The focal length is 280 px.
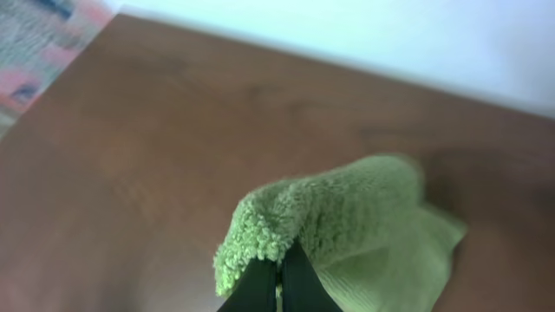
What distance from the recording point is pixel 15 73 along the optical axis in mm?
774

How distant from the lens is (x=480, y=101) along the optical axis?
347 millimetres

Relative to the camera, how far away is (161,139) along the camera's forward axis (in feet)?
1.58

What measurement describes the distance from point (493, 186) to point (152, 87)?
1.846 feet

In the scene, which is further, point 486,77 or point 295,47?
point 295,47

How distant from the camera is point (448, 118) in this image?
0.35 meters

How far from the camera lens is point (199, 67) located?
20.91 inches

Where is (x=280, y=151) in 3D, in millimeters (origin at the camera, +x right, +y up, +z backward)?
(8, 5, -404)

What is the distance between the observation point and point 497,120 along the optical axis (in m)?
0.33

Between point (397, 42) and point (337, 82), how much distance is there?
0.09 meters

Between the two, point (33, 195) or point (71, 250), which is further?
point (33, 195)

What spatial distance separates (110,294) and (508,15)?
0.59 metres

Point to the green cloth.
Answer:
[348,216]

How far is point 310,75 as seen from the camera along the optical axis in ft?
1.46

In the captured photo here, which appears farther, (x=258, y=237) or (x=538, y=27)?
(x=538, y=27)

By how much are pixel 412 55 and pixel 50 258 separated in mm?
632

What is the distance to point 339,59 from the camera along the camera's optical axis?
439mm

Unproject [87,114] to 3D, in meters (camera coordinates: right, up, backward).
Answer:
(-0.388, 0.082, -0.576)
